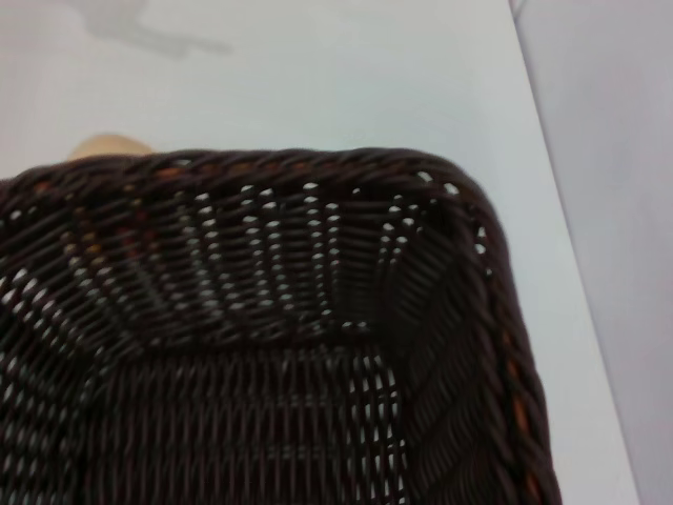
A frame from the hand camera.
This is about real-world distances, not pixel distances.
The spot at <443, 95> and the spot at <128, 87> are 0.229 m apart.
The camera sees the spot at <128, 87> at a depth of 0.461 m.
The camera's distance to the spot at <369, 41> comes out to 0.489 m.
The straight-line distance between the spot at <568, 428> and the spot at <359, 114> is 0.250 m.
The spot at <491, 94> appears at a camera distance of 0.484 m.
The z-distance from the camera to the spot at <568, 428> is 0.388 m.
